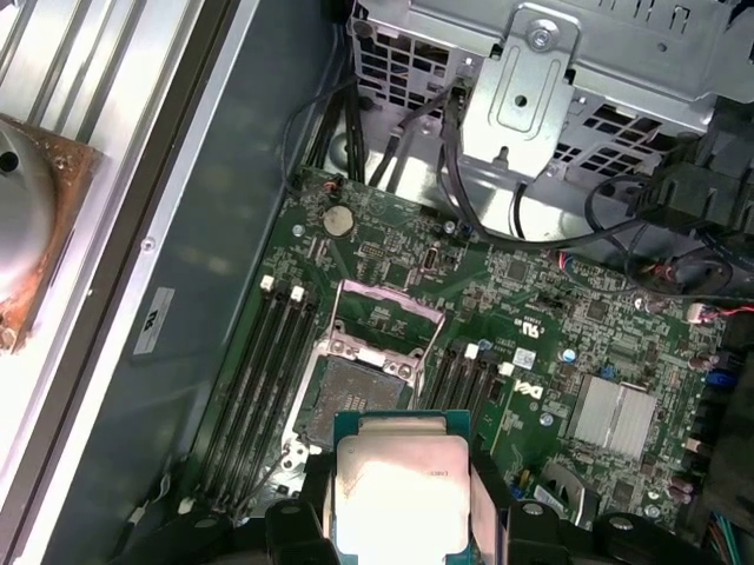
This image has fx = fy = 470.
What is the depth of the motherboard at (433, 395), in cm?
30.1
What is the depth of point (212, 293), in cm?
25.2
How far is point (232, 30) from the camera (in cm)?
16.6
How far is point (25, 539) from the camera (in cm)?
15.5
